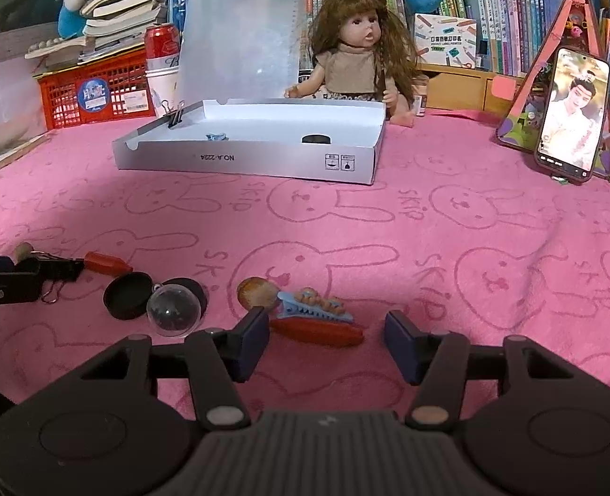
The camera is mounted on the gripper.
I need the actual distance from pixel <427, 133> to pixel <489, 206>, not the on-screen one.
Roughly 0.227 m.
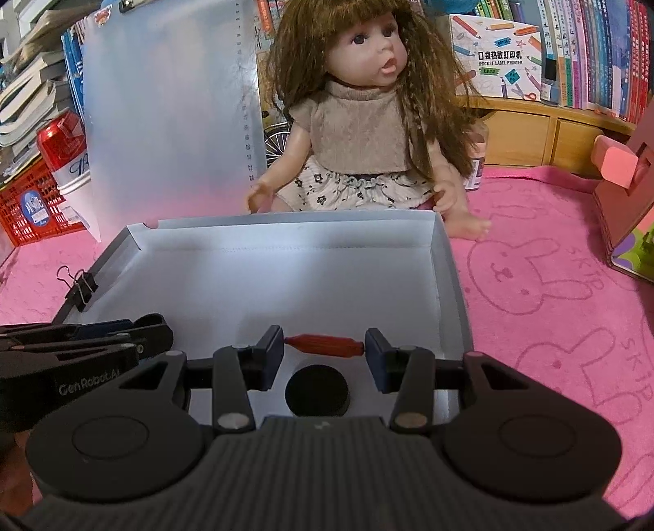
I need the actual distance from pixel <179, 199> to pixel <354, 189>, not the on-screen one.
Roughly 0.184 m.
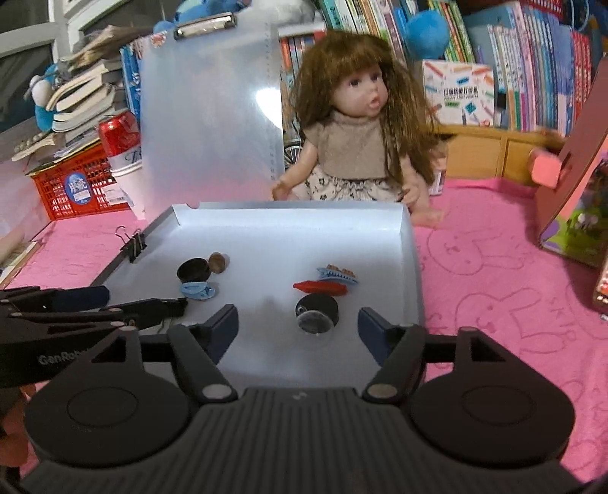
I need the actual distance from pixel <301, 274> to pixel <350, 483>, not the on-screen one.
Roughly 0.228 m.
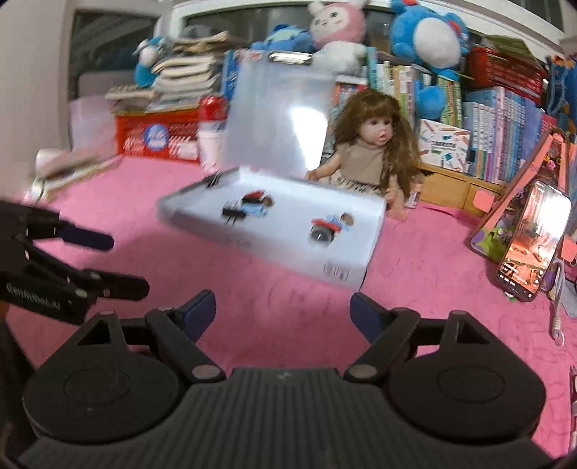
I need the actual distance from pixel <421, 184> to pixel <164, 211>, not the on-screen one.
Roughly 0.474 m.
